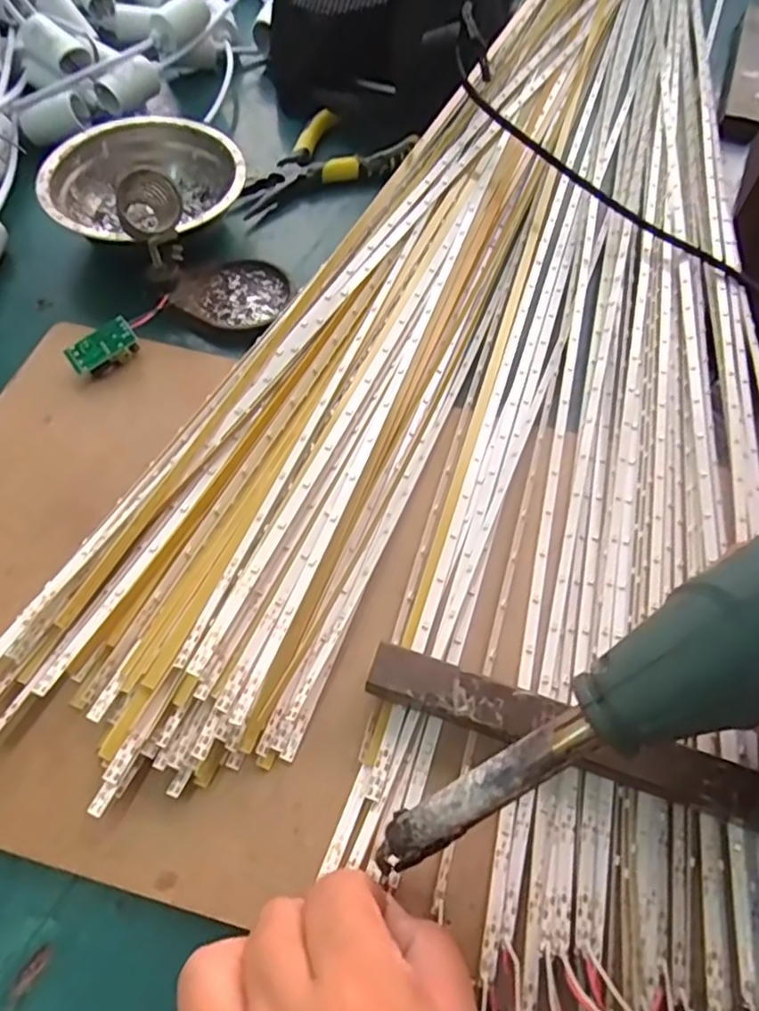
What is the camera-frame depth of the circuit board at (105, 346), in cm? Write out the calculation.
Edges: (73, 368), (133, 331)
True span parallel to the image plane ≈ 4.1 cm
Apparent span = √((133 − 73)² + (368 − 331)²) = 70 px
Focal length ≈ 640 px
Depth = focal length × true span ÷ apparent span = 640 × 4.1 ÷ 70 = 37.5 cm
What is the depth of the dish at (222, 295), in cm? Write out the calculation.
Edges: (169, 304), (290, 284)
True span parallel to the image plane ≈ 7.8 cm
Apparent span = √((290 − 169)² + (304 − 284)²) = 123 px
Depth = focal length × true span ÷ apparent span = 640 × 7.8 ÷ 123 = 40.6 cm
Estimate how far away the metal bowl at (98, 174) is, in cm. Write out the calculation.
Edges: (36, 198), (245, 162)
True span parallel to the image plane ≈ 14.3 cm
Apparent span = √((245 − 36)² + (198 − 162)²) = 212 px
Depth = focal length × true span ÷ apparent span = 640 × 14.3 ÷ 212 = 43.2 cm
